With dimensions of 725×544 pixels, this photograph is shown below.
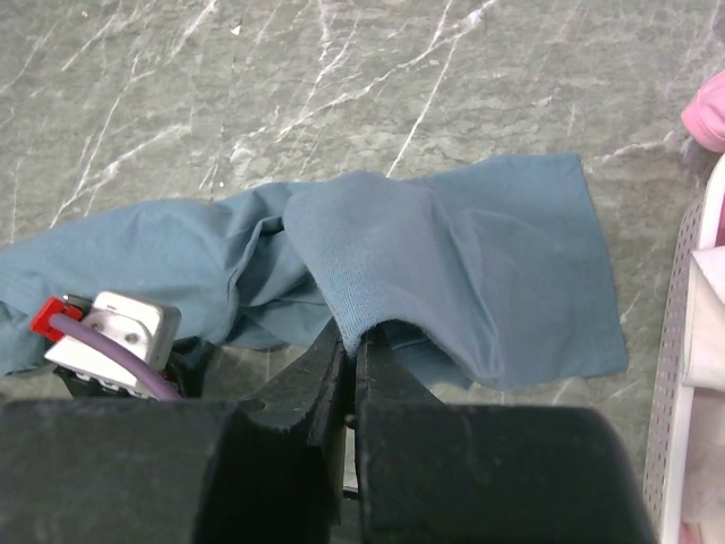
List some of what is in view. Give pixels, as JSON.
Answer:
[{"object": "white perforated basket", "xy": [676, 340]}, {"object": "shirt", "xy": [476, 262]}]

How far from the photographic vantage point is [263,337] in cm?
39.2

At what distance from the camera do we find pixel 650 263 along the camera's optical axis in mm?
364

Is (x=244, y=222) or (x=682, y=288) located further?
(x=244, y=222)

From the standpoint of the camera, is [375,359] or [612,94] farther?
[612,94]

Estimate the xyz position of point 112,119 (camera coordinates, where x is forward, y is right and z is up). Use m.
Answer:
(0.453, -0.266, 0.155)

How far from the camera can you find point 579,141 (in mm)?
384

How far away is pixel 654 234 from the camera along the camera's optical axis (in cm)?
36.6

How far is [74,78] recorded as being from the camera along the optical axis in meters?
0.466

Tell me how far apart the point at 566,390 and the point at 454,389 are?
0.297 feet

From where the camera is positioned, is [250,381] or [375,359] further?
[250,381]

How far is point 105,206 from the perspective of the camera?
1.454ft

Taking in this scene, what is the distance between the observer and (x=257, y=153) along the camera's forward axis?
42.6cm

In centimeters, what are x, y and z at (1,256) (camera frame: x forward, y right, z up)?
(41.9, -35.2, 1.3)

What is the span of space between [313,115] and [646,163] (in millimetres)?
297

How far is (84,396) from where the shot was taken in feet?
0.942

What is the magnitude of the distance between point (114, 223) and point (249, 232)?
0.463ft

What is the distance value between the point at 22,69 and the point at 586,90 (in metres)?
0.575
